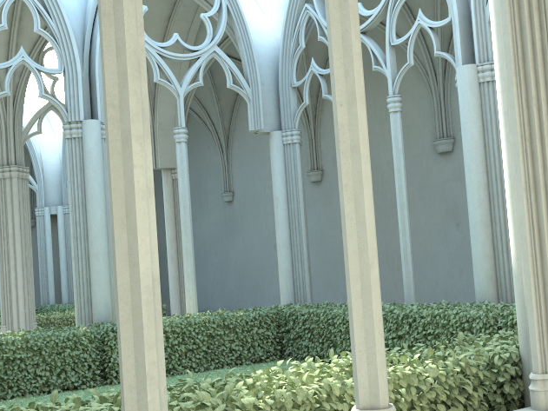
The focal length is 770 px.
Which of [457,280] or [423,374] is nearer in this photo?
[423,374]

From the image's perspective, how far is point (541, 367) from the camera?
4740mm

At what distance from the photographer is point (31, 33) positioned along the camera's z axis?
15771 millimetres

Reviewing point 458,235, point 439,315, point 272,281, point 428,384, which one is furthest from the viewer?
point 272,281

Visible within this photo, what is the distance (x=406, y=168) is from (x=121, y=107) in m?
14.8

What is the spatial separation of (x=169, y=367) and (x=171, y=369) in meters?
0.22

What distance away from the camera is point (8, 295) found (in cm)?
1560

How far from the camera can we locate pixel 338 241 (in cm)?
1975

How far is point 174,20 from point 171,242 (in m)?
4.99

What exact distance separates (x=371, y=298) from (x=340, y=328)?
7479mm

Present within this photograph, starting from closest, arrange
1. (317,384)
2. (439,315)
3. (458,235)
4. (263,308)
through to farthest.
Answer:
(317,384) → (439,315) → (263,308) → (458,235)

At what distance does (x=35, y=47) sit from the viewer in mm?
15887

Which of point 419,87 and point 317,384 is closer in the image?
point 317,384

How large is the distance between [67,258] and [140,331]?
2198cm

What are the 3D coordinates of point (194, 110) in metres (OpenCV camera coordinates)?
(-2.52, -3.00, 24.52)

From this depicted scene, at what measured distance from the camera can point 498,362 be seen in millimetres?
5109

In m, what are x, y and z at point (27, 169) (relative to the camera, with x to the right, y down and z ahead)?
(-5.22, -0.77, 16.18)

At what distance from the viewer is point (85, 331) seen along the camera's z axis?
35.2 ft

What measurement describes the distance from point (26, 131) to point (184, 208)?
5280 mm

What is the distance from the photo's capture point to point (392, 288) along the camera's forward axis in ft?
59.3

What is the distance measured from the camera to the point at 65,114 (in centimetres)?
1195

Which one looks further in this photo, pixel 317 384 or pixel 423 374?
pixel 423 374

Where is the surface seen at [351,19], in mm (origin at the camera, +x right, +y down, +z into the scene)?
(406, -977, 4100)
